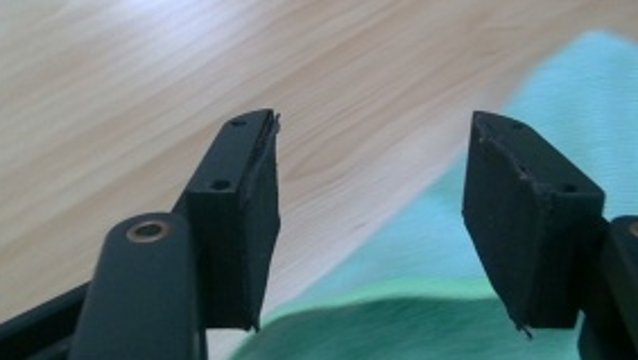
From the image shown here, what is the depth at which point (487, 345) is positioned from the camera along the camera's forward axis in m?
0.180

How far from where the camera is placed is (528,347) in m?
0.180

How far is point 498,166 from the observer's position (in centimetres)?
9.2

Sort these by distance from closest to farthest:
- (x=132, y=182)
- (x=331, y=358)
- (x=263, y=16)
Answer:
1. (x=331, y=358)
2. (x=132, y=182)
3. (x=263, y=16)

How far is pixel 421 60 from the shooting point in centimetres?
25.1

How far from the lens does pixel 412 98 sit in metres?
0.238

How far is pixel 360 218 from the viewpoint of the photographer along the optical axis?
208mm

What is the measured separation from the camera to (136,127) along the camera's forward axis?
0.765 ft

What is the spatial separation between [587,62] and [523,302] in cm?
21.3

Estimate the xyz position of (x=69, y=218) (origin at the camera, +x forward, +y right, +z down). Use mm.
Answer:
(211, -105, 16)

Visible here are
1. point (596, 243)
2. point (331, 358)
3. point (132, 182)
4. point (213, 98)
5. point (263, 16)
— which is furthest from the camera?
point (263, 16)

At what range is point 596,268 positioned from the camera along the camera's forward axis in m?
0.076

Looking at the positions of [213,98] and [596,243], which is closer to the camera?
[596,243]

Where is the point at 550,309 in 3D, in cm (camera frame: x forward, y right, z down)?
(8.1, 3.9, 2.2)

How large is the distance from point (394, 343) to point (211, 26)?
18.7cm

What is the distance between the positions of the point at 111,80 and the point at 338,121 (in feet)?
0.381

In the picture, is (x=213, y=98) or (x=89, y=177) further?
(x=213, y=98)

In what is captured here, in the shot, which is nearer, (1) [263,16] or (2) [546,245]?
(2) [546,245]

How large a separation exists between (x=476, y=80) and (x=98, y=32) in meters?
0.202

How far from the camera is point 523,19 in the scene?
0.867ft

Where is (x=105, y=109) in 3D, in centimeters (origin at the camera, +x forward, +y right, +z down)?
(23.9, -10.3, -3.4)

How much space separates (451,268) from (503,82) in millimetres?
106

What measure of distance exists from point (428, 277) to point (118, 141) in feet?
0.497
